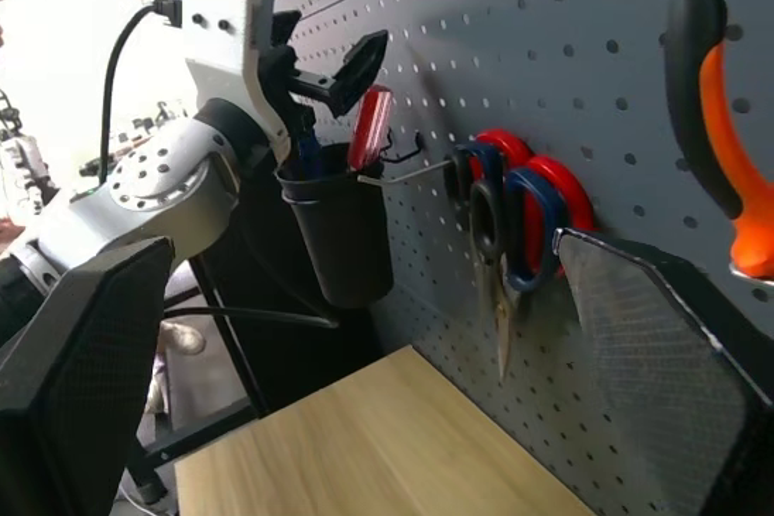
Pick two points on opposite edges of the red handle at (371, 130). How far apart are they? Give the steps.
Actual size ≈ 5.9 cm
Edges: (361, 170), (383, 86)
Size in pixels = √((383 − 361)² + (170 − 86)²) = 87 px
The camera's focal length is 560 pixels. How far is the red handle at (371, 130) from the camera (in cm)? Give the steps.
Depth = focal length × actual size ÷ size in pixels = 560 × 5.9 ÷ 87 = 38.0 cm
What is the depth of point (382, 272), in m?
0.432
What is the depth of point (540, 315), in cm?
34.5
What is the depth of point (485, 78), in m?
0.302
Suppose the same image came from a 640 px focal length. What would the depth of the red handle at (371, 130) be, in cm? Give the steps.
Depth = focal length × actual size ÷ size in pixels = 640 × 5.9 ÷ 87 = 43.4 cm
